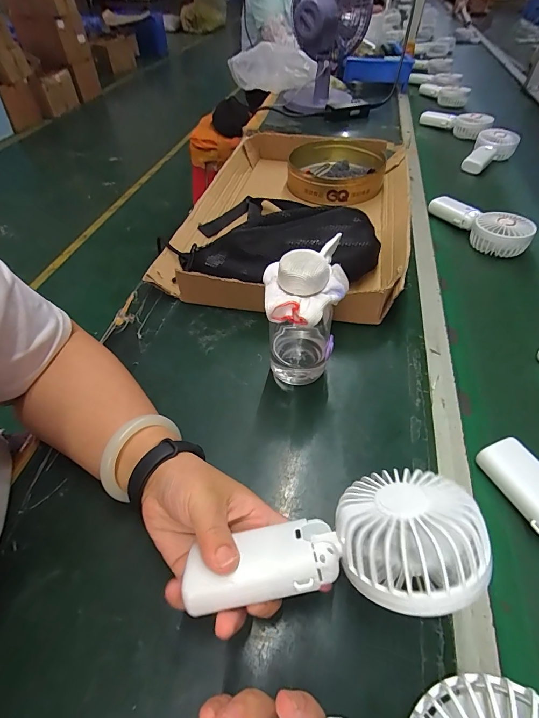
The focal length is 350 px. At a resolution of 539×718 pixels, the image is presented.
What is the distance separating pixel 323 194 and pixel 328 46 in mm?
532

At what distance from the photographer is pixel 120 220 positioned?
1.872m

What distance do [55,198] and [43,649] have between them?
2430 mm

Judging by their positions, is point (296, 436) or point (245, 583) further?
point (296, 436)

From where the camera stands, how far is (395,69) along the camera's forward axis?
1044mm

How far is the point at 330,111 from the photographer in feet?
3.062

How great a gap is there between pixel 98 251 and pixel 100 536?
1748mm

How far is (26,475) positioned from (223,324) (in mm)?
267

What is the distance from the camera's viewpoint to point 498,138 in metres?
0.802

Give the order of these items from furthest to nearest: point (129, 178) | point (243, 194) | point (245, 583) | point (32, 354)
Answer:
1. point (129, 178)
2. point (243, 194)
3. point (32, 354)
4. point (245, 583)

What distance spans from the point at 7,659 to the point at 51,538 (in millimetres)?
79

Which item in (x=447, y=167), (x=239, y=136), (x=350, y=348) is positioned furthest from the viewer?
(x=239, y=136)

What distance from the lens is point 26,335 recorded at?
0.969ft

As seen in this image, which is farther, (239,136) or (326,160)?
(239,136)

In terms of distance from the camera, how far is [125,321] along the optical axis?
477 millimetres

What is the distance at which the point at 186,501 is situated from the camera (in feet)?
0.790

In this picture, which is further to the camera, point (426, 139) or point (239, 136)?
point (239, 136)

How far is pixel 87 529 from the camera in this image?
1.012 feet

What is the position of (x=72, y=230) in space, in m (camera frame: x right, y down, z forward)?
(-1.069, -0.696, 1.908)

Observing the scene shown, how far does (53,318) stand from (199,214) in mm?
354

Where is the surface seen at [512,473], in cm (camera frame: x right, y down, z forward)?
(22.2, 10.5, 32.1)

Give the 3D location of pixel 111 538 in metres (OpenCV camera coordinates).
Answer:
(-0.136, 0.155, 0.304)

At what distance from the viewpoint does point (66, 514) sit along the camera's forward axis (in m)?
0.317
